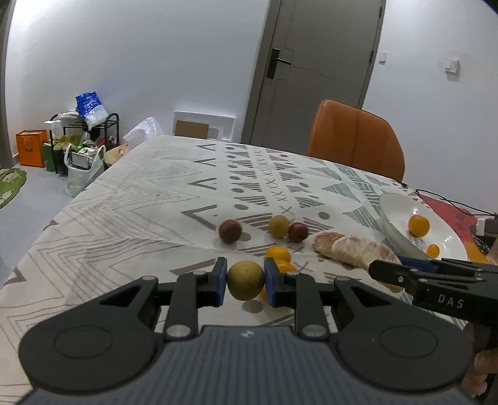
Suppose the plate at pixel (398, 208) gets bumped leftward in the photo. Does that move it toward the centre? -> Yes.
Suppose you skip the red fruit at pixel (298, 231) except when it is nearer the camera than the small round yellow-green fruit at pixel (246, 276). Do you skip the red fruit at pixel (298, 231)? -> Yes.
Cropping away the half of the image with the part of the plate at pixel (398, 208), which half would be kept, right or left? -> Left.
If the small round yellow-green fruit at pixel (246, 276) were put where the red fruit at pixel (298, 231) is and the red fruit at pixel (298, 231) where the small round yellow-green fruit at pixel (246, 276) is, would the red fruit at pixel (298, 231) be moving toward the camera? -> Yes.
